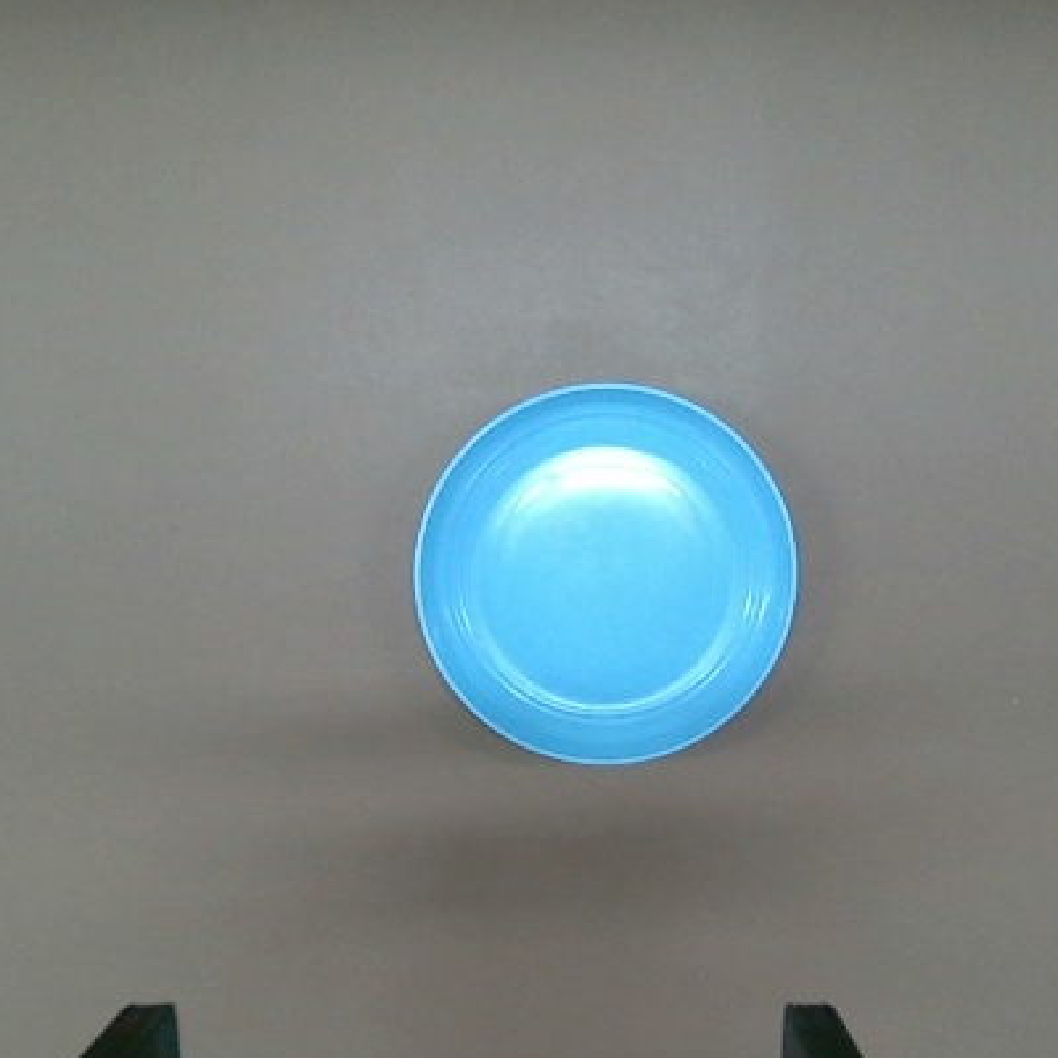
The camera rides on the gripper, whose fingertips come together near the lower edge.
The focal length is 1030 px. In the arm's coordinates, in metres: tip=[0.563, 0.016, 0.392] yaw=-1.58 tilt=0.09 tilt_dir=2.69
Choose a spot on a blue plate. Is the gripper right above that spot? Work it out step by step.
Blue plate: at (607, 575)
Going straight down, the gripper lands at: (555, 632)
Gap right in the image ≈ 0.029 m
Gap up in the image ≈ 0.030 m
Image right, in the arm's axes = (cos(yaw), sin(yaw)) = (cos(-1.58), sin(-1.58)) = (-0.009, -1.000)
Image up, in the arm's axes = (-sin(yaw), cos(yaw)) = (1.000, -0.009)
Move = gap right × image right + gap up × image up = 0.029 × (-0.009, -1.000) + 0.030 × (1.000, -0.009) = (0.030, -0.029) m
New position = tip + move = (0.563, 0.016) + (0.030, -0.029) = (0.593, -0.013) m
Distance to move = √(0.030² + (-0.029)²) = 0.042 m
Lined up (within 0.02 m)? 0.042 ≥ 0.02, so no
